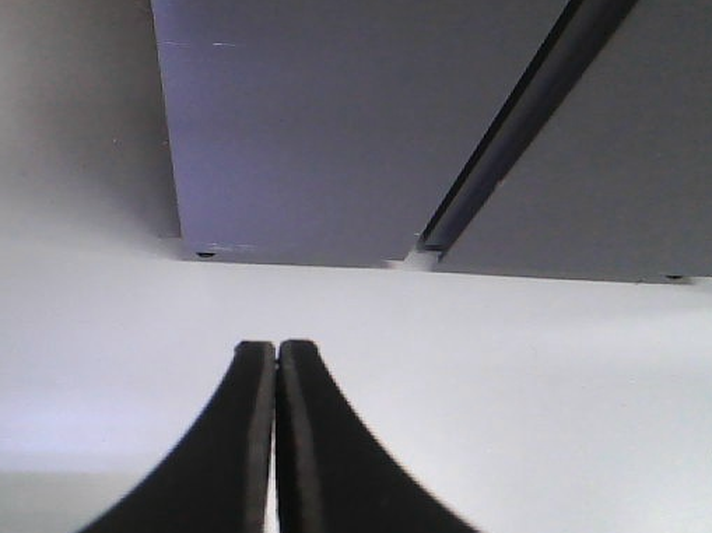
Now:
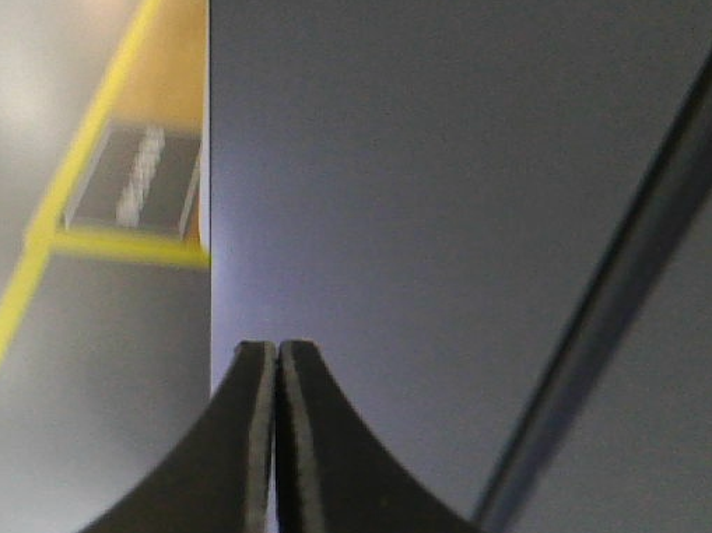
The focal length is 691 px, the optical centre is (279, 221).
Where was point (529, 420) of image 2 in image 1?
[491, 139]
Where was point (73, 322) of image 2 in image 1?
[21, 49]
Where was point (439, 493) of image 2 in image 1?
[398, 208]
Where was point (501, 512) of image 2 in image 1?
[455, 222]
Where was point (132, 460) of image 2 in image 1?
[101, 187]
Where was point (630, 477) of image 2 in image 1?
[582, 189]
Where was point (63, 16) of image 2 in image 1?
out of view
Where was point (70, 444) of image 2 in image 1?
[37, 173]
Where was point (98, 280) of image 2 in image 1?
[41, 2]
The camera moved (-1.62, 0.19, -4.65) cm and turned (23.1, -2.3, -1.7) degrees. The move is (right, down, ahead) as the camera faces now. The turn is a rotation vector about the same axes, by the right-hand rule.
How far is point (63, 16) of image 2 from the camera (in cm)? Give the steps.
Match in image 1: out of view, so can't triangulate
Depth by eye ~ 220.9 cm
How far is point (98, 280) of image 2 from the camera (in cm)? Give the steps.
Match in image 1: (41, 2)
Lens distortion: small
Corrected for the turn = (41, 2) rotated by (-23.1, 2.3, 1.7) degrees = (84, 282)
Disparity in x = 84 - 98 = -14 px
Pixels from centre = 84 - 279 = -195 px
Depth = (focal length * move right - pixels from centre * move ahead) / disparity = (691 * (-1.62) - (-195) * (-4.65)) / (-14) = (-1119.42 - 906.75) / (-14) = -2026.17 / (-14) = 144.7 cm
